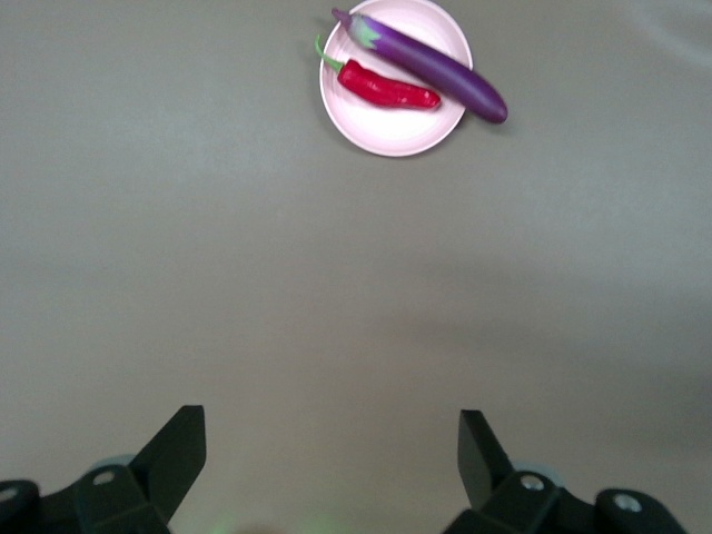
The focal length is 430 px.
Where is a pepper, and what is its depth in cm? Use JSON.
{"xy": [376, 89], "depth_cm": 54.5}
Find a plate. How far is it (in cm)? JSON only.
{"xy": [386, 132], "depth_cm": 58.5}
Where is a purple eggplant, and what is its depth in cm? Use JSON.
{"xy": [428, 63], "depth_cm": 52.8}
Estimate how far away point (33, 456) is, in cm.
66.3
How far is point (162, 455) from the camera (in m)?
0.12
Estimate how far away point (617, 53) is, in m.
0.58
